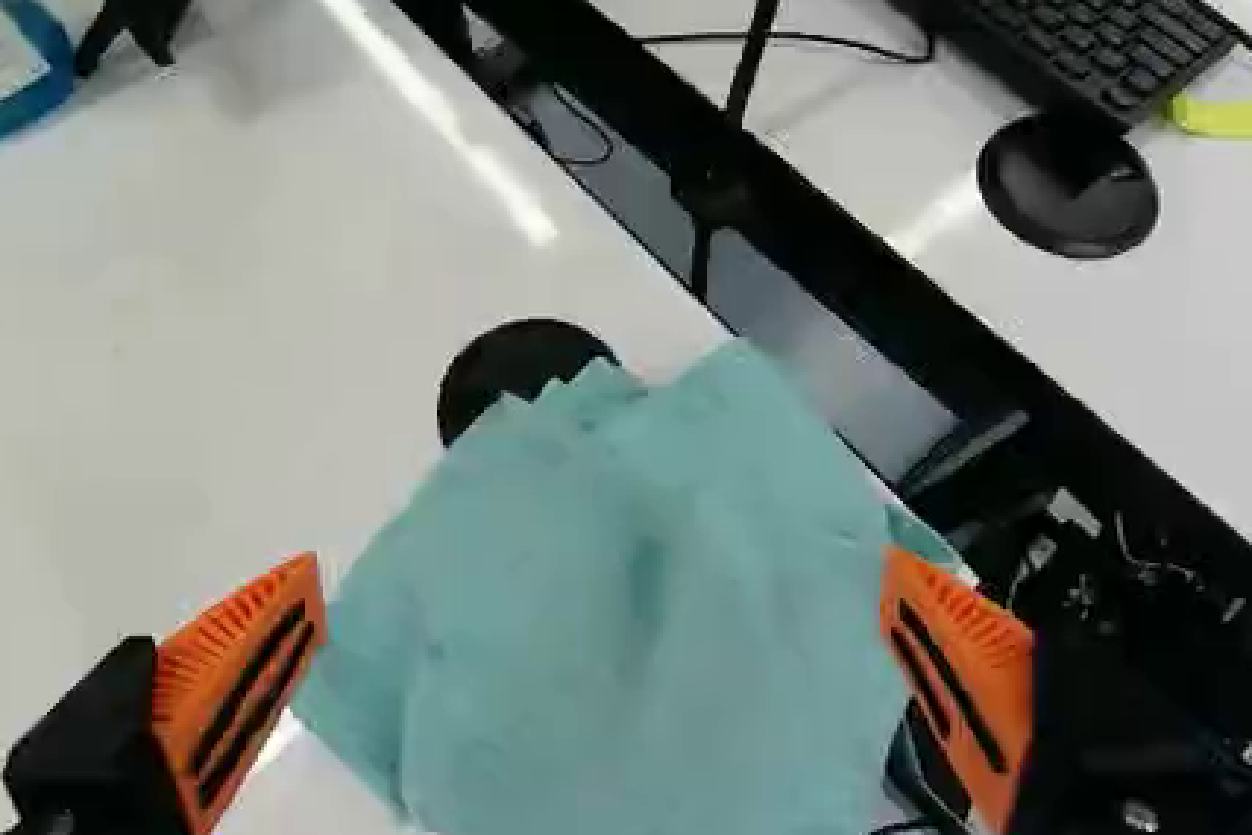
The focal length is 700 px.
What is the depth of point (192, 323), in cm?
34.7
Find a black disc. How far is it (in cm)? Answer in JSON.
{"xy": [520, 373], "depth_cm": 33.3}
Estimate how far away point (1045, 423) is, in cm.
33.4
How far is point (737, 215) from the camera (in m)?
0.384
